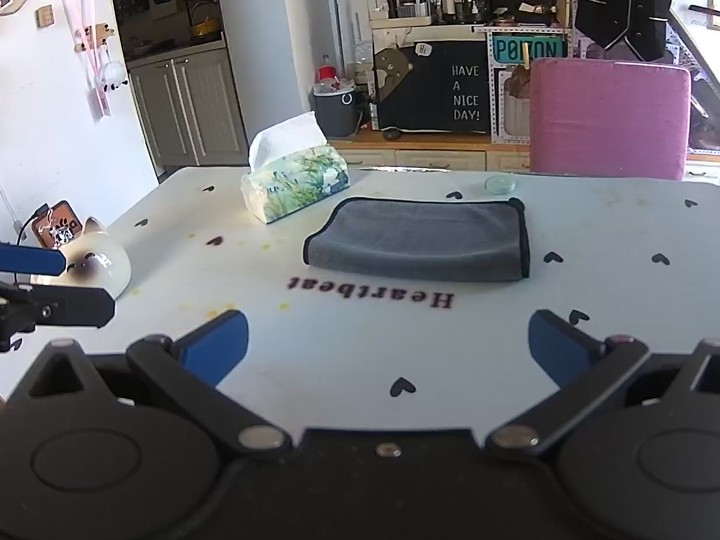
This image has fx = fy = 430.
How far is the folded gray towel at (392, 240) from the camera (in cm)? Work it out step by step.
Real size: about 30.1 cm
Edge pixels: (305, 240), (528, 240)
Size in pixels = 528 - 305 = 223 px
Depth = focal length * real size / size in pixels = 430 * 30.1 / 223 = 58.0 cm
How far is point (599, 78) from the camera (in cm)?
162.5
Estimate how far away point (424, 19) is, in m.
2.025
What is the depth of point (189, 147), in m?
2.727
